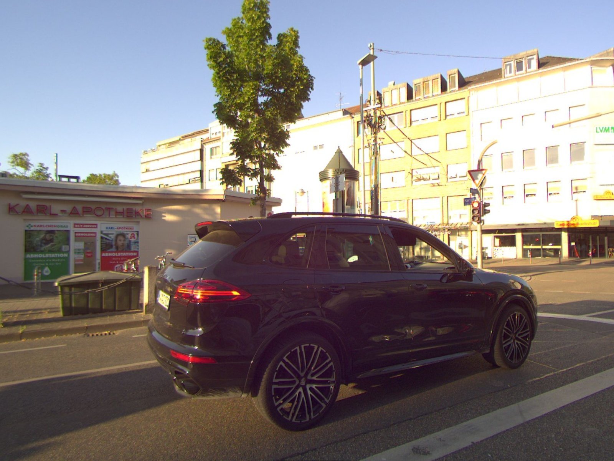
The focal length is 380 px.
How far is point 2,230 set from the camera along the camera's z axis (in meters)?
15.1

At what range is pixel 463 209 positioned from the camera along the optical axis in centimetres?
3773

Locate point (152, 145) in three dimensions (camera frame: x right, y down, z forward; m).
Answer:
(-27.83, -14.80, 69.03)

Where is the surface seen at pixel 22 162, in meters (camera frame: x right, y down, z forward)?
(-26.60, -6.12, 36.07)

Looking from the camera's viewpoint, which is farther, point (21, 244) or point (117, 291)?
point (21, 244)

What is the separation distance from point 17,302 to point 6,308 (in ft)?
2.53

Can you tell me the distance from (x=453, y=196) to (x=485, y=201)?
3.14 meters

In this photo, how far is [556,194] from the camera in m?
33.0

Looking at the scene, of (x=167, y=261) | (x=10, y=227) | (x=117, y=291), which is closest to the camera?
(x=167, y=261)

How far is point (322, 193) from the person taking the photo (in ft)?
51.4

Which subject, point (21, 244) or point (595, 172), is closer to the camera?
point (21, 244)

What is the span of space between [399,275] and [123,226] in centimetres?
1663

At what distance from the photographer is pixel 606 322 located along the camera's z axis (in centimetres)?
653

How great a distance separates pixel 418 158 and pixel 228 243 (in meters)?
40.1

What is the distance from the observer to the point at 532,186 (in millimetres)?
34182

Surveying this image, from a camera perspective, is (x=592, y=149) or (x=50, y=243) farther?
(x=592, y=149)

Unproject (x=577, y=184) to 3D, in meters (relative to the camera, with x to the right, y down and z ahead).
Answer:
(23.39, -3.78, 32.14)

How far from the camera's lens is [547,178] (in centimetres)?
3346

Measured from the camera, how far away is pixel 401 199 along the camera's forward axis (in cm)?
4145

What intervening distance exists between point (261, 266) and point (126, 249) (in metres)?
16.5

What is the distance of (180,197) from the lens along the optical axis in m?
18.3

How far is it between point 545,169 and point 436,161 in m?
9.91

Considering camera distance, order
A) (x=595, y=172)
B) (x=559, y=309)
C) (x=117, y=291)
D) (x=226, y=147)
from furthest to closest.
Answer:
(x=595, y=172)
(x=226, y=147)
(x=117, y=291)
(x=559, y=309)
